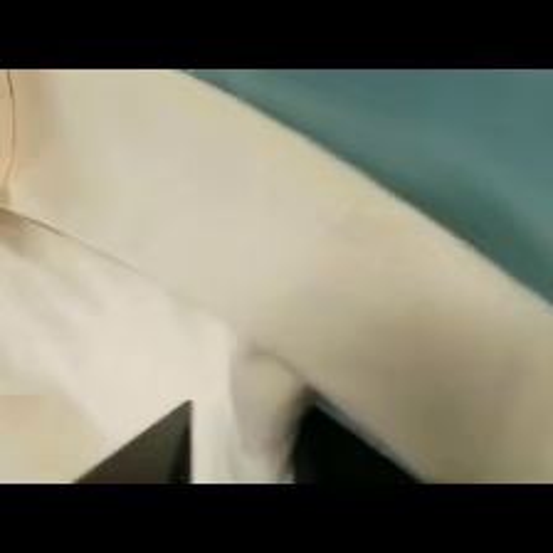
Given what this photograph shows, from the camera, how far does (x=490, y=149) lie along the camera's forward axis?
0.322 feet

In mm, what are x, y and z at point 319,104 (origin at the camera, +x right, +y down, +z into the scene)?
(16, -42, 117)

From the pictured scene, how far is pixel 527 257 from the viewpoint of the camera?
0.10 meters

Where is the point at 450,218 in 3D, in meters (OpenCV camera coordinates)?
(0.040, -0.017, 0.106)

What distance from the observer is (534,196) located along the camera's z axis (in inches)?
3.89

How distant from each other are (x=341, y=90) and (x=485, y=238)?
0.131 ft

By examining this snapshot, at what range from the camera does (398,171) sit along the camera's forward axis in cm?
11.2

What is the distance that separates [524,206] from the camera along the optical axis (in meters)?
0.10

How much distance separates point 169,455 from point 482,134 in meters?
0.11

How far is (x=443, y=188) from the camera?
10.9 cm

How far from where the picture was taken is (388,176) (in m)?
0.11

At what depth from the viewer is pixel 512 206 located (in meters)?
0.10

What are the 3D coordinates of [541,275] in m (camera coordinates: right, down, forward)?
(0.054, -0.006, 0.102)

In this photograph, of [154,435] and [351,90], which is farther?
[154,435]

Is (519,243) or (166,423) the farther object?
(166,423)

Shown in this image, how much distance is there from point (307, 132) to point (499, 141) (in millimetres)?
38

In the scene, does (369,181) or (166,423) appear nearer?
(369,181)

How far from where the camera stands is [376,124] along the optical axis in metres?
0.11
